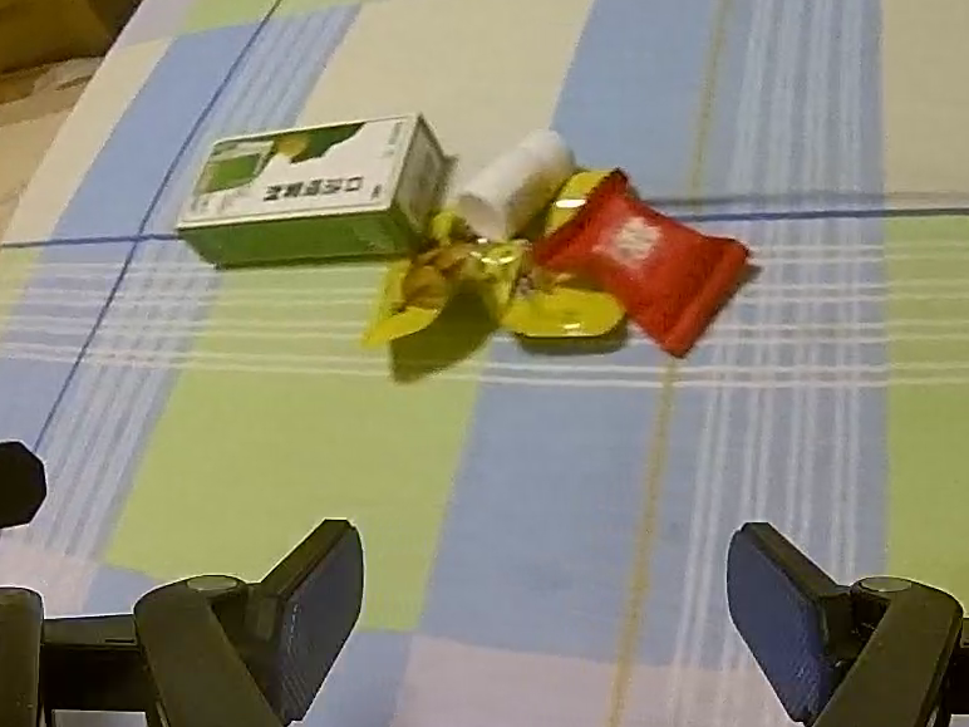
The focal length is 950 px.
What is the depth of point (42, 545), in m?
0.364
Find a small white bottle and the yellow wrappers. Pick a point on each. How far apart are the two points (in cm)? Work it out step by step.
Small white bottle: at (510, 183), depth ≈ 36.6 cm
Yellow wrappers: at (562, 310), depth ≈ 34.8 cm
Gap in the image plane ≈ 5.3 cm
Depth gap = 36.6 - 34.8 = 1.8 cm
Total distance = √(gap in the image plane² + depth gap²) = √(5.3² + 1.8²) = 5.6 cm
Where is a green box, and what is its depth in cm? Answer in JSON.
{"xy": [311, 188], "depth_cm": 39.6}
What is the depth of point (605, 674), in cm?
27.1
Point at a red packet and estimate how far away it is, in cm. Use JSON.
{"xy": [637, 259], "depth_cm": 33.7}
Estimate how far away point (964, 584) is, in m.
0.254
